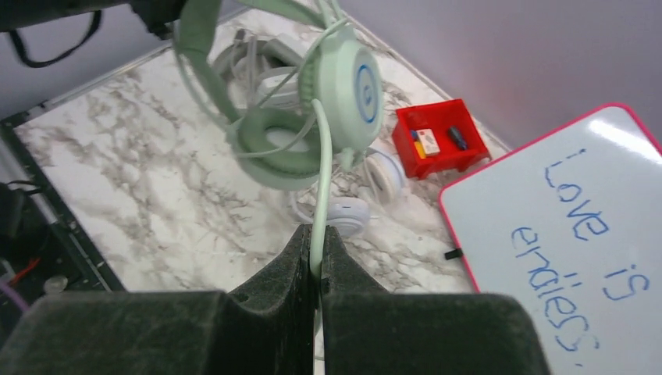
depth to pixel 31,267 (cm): 52
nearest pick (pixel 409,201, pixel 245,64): pixel 409,201
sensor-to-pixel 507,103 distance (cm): 67
